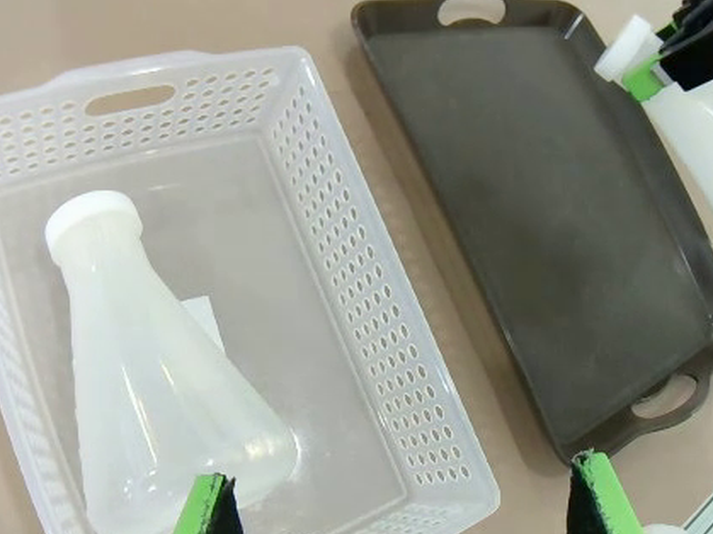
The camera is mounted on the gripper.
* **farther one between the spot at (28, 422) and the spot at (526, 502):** The spot at (526, 502)
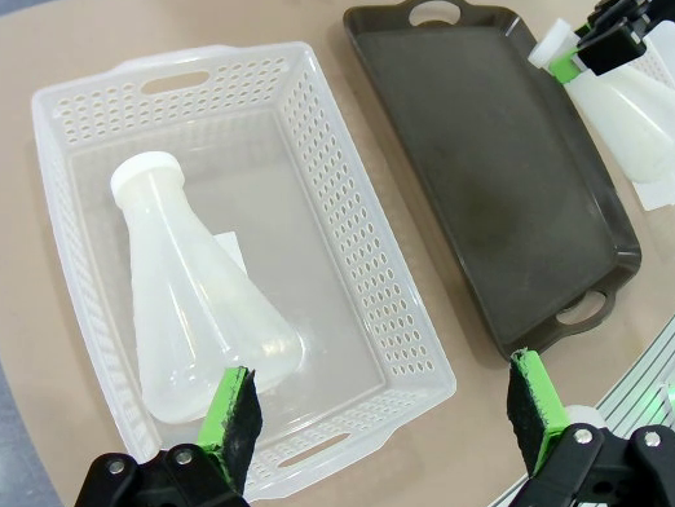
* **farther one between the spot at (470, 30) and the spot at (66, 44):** The spot at (470, 30)
